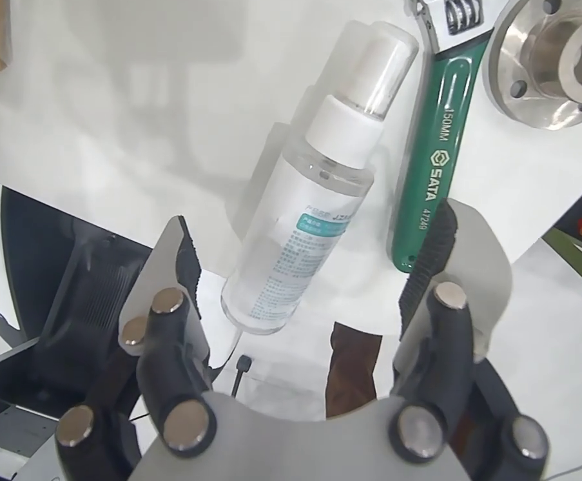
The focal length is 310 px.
- closer one (the spot at pixel (575, 331), the metal flange located at (565, 52)): the metal flange located at (565, 52)
- lens-to-green-handled wrench located at (446, 106) distance: 114 millimeters
- farther from lens, the spot at pixel (579, 419) or the spray bottle located at (309, 199): the spot at pixel (579, 419)
- deeper of the spot at pixel (24, 381) and the spot at pixel (443, 132): the spot at pixel (24, 381)
- the spot at pixel (498, 27) depth value: 103 millimeters
